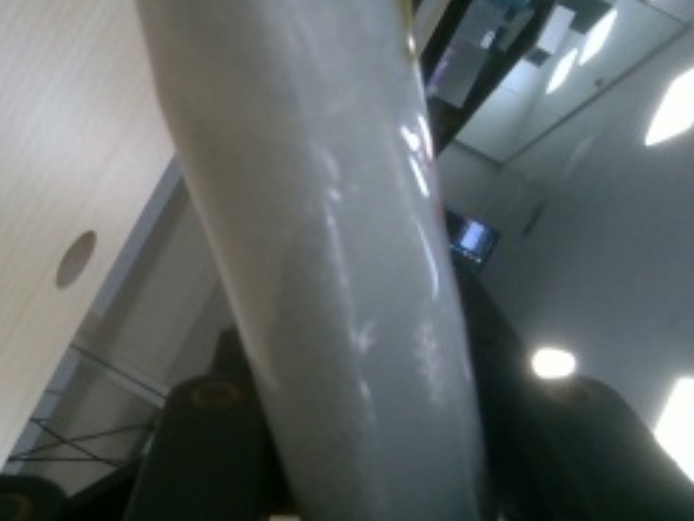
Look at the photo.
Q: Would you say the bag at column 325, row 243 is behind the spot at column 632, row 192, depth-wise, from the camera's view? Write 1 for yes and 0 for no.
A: 0
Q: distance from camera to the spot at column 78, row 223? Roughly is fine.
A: 42 centimetres
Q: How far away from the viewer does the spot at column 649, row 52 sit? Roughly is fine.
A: 395 centimetres
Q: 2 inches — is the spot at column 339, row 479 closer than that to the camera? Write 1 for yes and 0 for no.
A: 0
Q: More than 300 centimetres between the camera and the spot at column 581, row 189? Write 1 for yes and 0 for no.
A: 1
